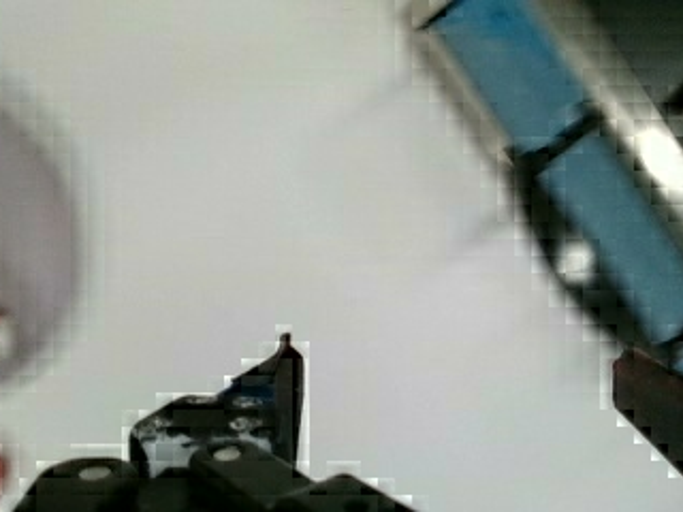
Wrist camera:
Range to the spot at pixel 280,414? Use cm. It's roughly 11.9 cm from the lens.
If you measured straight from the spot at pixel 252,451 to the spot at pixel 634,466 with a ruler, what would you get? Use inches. 17.2 in or so.
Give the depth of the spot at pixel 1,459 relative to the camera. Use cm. That's 47.0 cm.
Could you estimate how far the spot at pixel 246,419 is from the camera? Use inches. About 4.6 in.
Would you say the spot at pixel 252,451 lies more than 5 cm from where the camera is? yes
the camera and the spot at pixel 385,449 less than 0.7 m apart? yes
